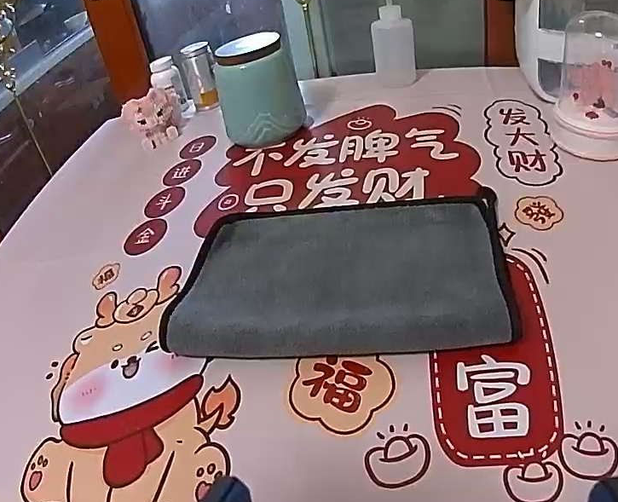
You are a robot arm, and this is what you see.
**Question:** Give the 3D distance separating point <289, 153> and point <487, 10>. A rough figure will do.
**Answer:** ~42cm

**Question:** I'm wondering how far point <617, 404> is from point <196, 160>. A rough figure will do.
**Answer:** ~61cm

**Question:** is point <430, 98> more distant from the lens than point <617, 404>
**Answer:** yes

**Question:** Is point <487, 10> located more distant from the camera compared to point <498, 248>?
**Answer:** yes

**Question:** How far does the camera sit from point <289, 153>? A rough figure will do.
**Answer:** ~68cm

